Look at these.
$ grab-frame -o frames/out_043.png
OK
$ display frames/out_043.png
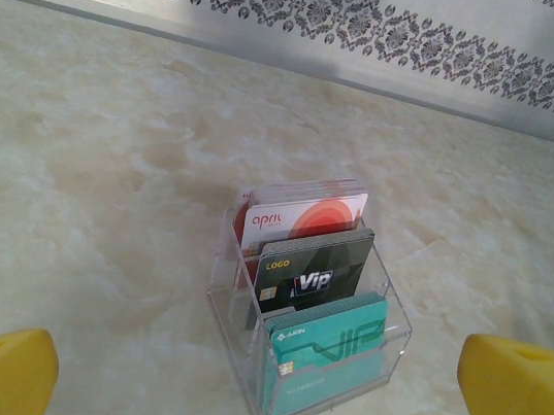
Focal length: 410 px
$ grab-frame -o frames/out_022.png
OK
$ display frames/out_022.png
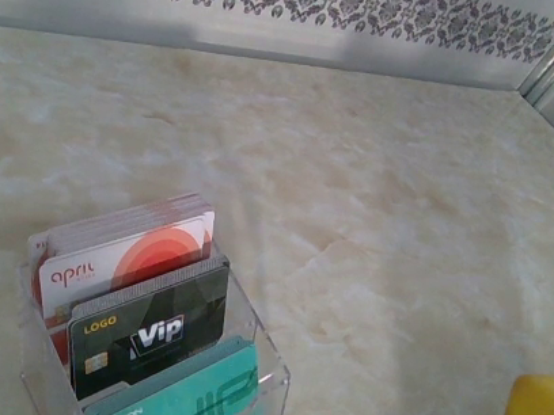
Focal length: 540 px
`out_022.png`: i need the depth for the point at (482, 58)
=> 0.784 m
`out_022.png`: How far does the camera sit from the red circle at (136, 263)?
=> 0.250 m
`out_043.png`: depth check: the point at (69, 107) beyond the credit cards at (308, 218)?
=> yep
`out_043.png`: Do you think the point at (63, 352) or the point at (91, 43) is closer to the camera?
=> the point at (63, 352)
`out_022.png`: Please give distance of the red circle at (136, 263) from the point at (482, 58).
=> 0.688 m
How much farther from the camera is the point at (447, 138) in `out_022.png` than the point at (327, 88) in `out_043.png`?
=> 0.092 m
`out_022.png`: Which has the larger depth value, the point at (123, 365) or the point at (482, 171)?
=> the point at (482, 171)
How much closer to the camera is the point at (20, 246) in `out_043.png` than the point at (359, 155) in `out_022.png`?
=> 0.285 m
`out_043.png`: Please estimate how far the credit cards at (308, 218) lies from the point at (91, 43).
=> 0.316 m
